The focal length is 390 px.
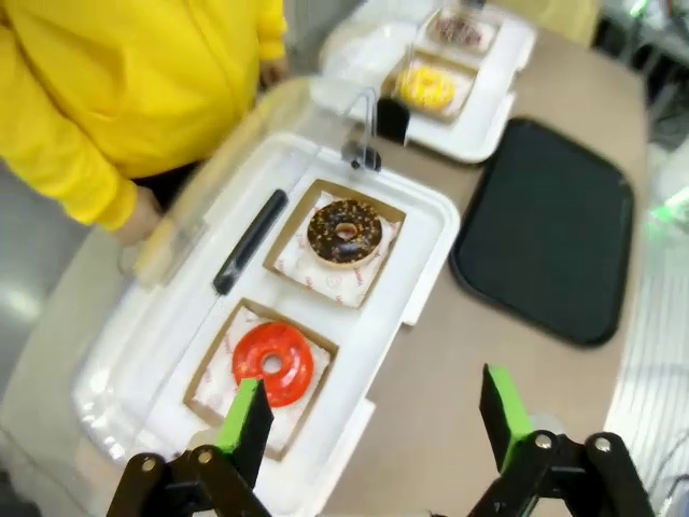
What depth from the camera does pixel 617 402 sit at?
0.533 m

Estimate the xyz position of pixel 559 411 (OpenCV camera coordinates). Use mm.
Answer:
(265, 182, 407)

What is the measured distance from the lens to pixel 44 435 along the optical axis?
1.111m

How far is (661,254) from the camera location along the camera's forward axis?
2.074 feet

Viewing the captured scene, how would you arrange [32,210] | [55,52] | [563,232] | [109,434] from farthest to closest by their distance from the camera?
[32,210]
[563,232]
[55,52]
[109,434]

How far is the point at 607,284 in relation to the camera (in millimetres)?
474

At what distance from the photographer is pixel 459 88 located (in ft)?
2.007

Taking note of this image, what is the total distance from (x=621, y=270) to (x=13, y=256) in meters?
2.299

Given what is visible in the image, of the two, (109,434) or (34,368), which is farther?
(34,368)

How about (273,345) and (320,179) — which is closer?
(273,345)

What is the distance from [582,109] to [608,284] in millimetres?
367

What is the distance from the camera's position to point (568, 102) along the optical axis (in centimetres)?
62.0

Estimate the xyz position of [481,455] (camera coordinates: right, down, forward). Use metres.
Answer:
(0.158, 0.219, 0.393)

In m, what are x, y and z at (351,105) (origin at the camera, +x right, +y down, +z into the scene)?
(0.007, -0.156, 0.360)

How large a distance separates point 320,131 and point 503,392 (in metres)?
0.294

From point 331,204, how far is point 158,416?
0.343 meters

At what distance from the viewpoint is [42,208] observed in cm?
155.1

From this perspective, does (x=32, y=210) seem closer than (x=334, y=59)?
No

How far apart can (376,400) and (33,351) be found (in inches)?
63.36

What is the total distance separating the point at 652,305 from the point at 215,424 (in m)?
0.783

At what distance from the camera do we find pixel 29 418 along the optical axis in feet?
3.728

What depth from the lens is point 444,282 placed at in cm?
48.0

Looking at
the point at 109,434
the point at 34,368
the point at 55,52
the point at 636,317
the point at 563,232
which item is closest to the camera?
the point at 109,434
